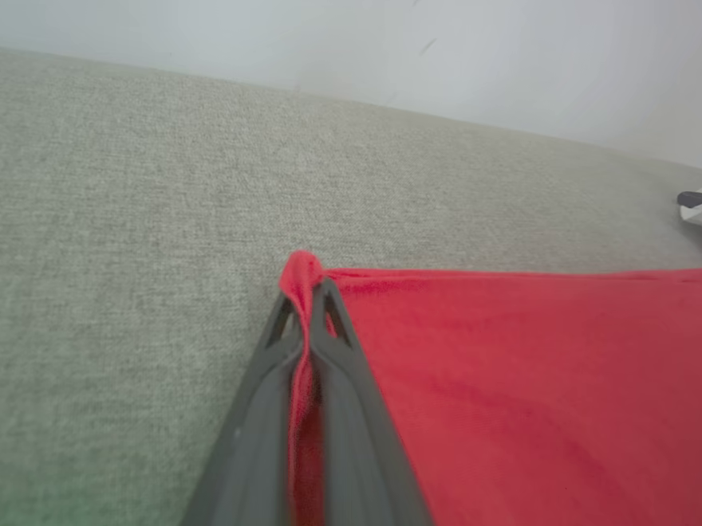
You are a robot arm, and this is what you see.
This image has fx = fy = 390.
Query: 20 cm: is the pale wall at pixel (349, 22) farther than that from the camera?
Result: yep
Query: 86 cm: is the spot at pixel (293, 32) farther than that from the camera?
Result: nope
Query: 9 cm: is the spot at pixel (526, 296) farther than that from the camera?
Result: yep
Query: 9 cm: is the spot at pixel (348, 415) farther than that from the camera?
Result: nope
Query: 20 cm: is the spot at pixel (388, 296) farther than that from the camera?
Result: nope
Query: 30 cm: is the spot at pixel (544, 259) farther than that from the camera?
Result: nope
